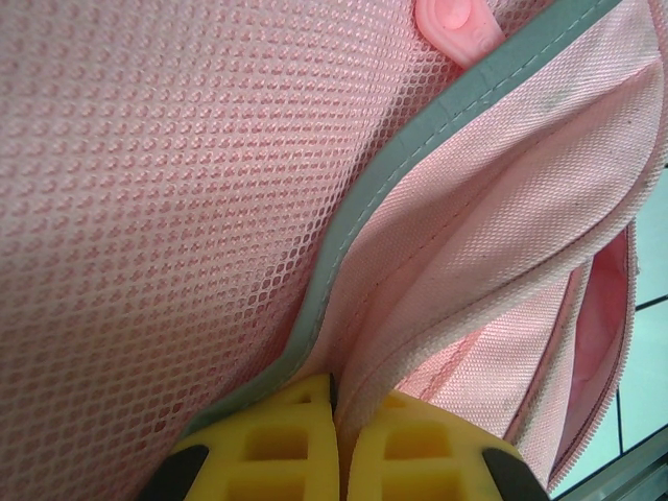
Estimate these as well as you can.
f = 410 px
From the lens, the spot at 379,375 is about 7.8 cm away.
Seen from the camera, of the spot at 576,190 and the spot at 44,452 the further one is the spot at 576,190.
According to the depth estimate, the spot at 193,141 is 7.6 cm from the camera.
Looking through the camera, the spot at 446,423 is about 7.2 cm away.
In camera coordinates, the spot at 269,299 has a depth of 9.1 cm.
